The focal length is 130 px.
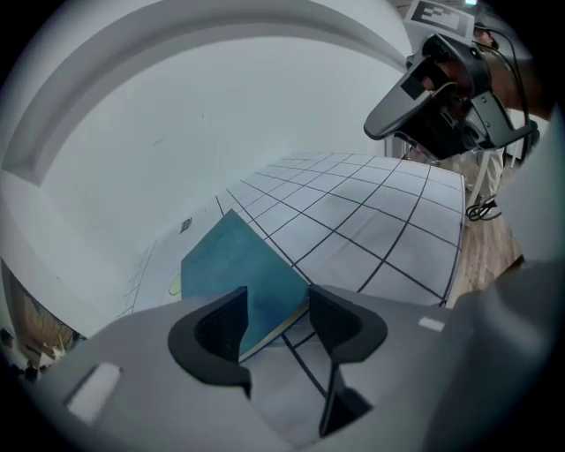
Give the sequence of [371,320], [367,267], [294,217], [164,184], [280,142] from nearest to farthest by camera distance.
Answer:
[371,320], [367,267], [294,217], [164,184], [280,142]

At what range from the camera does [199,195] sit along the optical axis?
456 millimetres

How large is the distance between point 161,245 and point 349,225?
51.4 cm

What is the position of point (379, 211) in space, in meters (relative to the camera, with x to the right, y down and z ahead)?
(0.134, -0.018, 0.158)

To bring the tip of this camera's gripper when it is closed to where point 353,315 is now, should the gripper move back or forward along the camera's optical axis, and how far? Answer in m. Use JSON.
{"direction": "back", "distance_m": 0.059}

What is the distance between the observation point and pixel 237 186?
45.8cm

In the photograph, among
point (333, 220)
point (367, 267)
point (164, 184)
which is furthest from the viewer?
point (164, 184)

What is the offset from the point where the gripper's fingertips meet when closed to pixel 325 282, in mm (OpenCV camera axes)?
(35, 4, 11)

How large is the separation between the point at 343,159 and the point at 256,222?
0.944ft

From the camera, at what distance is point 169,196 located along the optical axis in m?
0.40

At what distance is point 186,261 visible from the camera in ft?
0.66

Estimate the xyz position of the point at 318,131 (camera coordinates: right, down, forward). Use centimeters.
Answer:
(19.2, -48.6, 60.2)

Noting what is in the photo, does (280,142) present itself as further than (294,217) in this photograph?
Yes

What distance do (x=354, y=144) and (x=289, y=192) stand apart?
0.83m

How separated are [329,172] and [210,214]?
0.34m

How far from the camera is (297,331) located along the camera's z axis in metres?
0.10

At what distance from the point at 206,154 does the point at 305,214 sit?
44.1cm

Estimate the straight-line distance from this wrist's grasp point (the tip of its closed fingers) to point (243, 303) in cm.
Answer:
4.4

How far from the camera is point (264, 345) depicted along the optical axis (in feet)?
0.28

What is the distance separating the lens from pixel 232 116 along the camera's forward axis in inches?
15.66

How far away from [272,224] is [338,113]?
83.6 centimetres

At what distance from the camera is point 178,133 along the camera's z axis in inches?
13.10

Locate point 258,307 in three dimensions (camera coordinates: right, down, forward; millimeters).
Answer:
(-20, 73, 105)

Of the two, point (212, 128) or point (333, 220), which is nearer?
point (333, 220)

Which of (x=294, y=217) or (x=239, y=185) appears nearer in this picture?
(x=294, y=217)

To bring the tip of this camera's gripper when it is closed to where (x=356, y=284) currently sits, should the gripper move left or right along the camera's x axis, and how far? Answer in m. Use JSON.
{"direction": "right", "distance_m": 0.062}

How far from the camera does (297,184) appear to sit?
29.9cm
